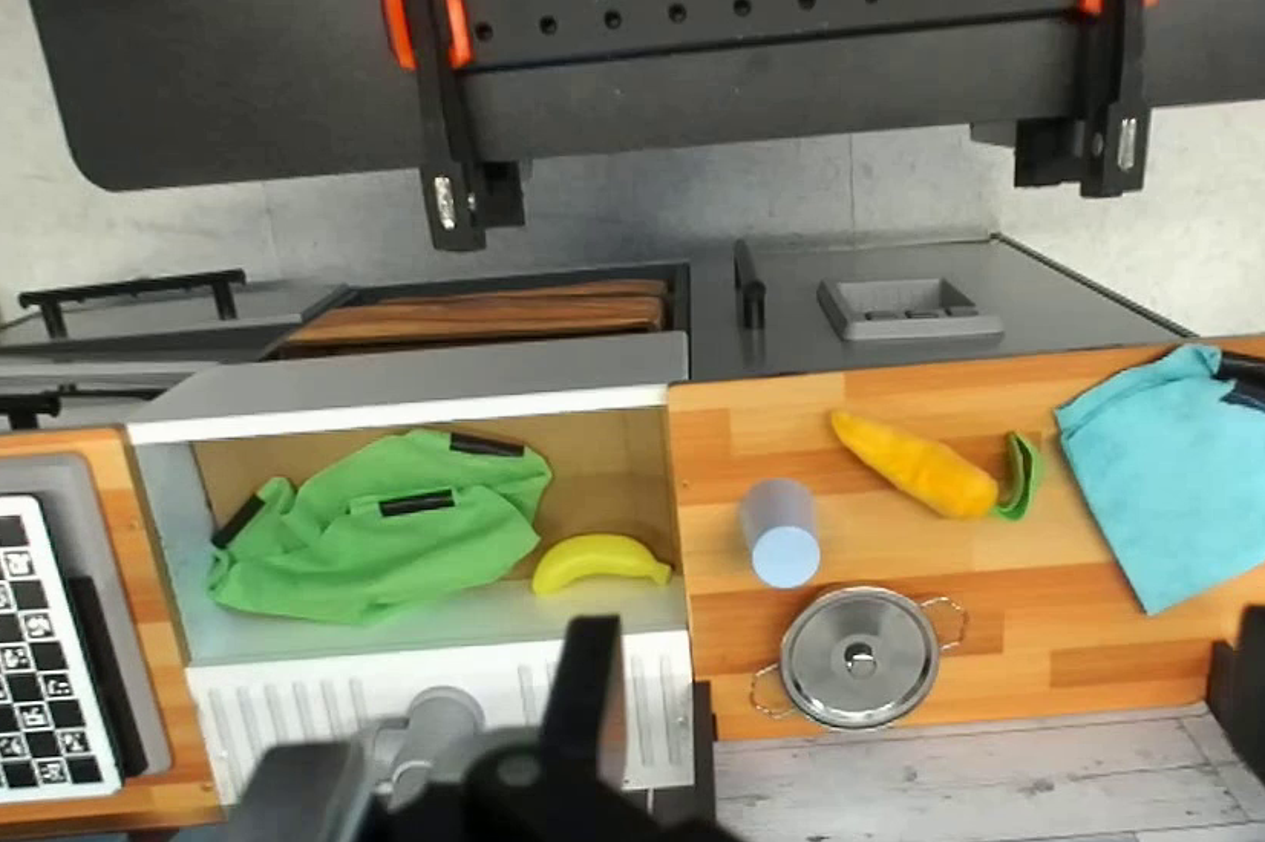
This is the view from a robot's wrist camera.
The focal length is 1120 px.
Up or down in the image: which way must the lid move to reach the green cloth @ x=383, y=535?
up

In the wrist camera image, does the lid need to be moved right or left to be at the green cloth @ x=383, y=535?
left

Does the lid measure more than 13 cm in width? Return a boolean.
false

